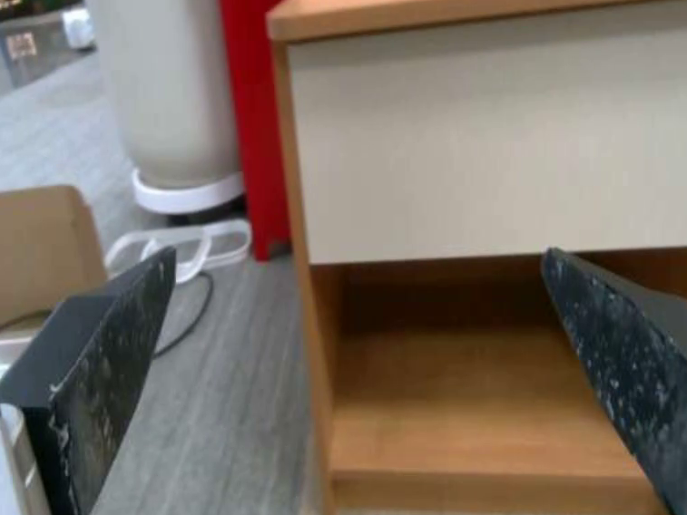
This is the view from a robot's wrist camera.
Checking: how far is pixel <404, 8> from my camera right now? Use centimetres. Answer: 30.1 cm.
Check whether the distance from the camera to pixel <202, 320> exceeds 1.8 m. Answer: No.
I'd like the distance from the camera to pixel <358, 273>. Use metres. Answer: 0.743 m.
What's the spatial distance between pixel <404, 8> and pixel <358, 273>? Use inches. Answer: 18.4 in.
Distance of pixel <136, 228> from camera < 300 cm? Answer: Yes.
